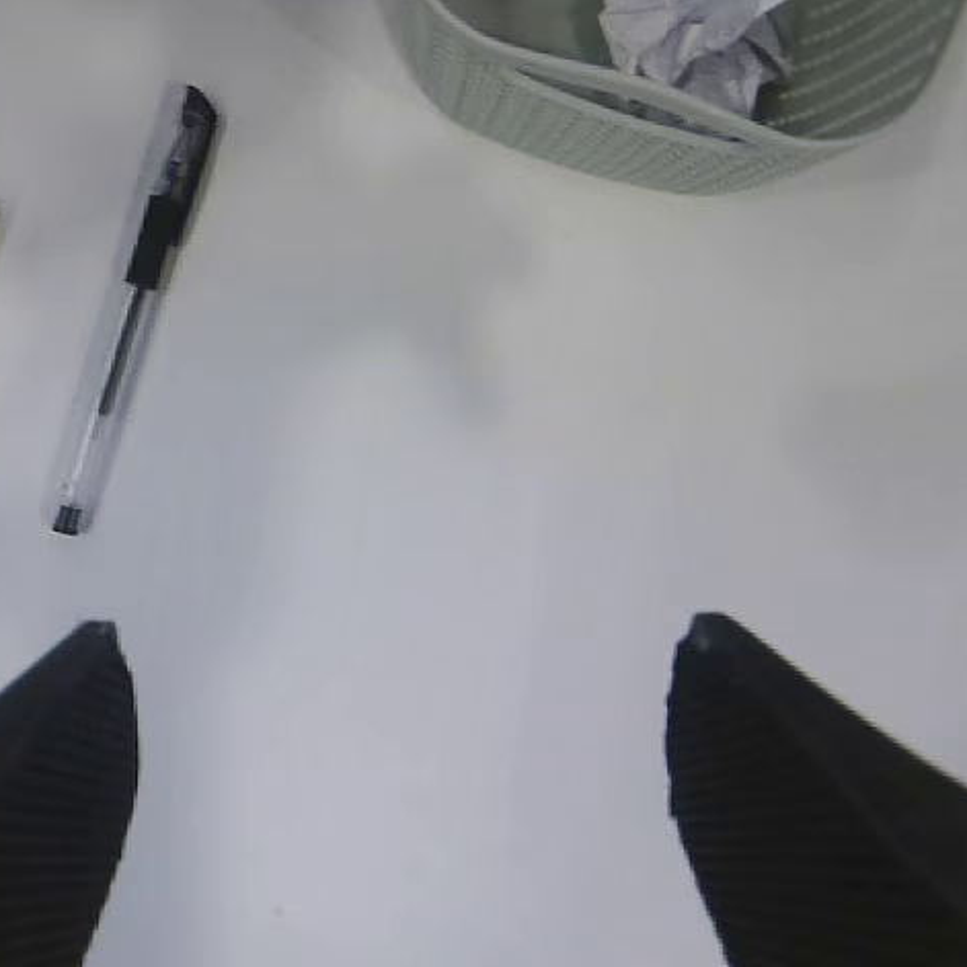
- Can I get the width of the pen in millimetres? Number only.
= 17
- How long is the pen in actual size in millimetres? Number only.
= 150
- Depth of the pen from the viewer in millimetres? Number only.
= 327
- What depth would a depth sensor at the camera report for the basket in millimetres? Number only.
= 268
